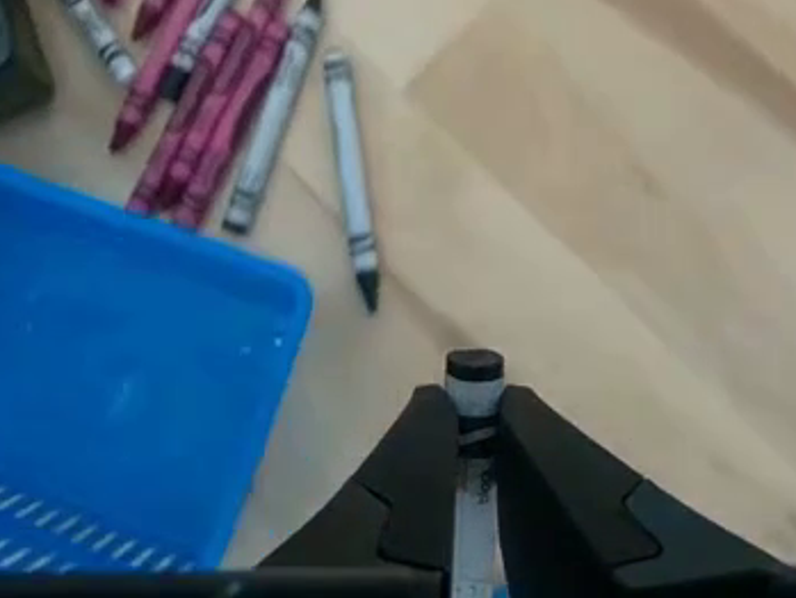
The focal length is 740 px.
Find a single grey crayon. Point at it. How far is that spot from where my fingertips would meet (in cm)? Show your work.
Where the fingertips would meet: pixel (485, 415), depth ≈ 10.9 cm
Single grey crayon: pixel (350, 174), depth ≈ 25.1 cm
Ahead = object depth − fingertip depth = 25.1 − 10.9 = 14.2 cm
Right of the fingertips ≈ -3.2 cm
Down from the fingertips ≈ -5.7 cm
Straight-line distance = √(ahead² + right² + down²) = √(14.2² + (-3.2)² + (-5.7)²) = 15.6 cm
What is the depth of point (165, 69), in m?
0.259
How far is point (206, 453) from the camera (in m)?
0.250
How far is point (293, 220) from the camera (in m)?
0.256
